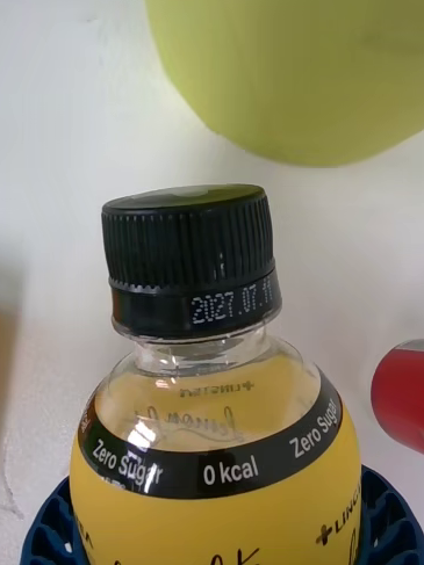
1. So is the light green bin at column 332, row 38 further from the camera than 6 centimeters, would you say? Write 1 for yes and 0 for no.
1
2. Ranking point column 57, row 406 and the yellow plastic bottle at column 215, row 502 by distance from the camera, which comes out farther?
The farther one is point column 57, row 406.
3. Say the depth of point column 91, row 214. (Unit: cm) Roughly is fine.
21 centimeters or so.
